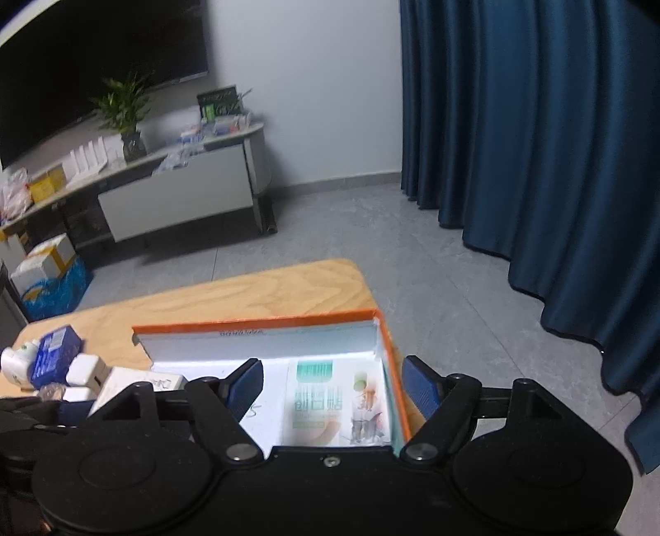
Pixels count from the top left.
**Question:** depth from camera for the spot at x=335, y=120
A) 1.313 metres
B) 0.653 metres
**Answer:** A

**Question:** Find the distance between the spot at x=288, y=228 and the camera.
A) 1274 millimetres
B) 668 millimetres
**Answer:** A

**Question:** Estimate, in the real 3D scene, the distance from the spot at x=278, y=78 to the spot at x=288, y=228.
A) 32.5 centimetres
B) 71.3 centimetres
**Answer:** B

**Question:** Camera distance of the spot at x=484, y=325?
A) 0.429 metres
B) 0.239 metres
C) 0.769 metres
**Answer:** C

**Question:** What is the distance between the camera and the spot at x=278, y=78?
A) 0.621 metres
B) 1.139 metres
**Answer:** B

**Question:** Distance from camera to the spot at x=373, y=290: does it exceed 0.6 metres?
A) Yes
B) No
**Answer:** A

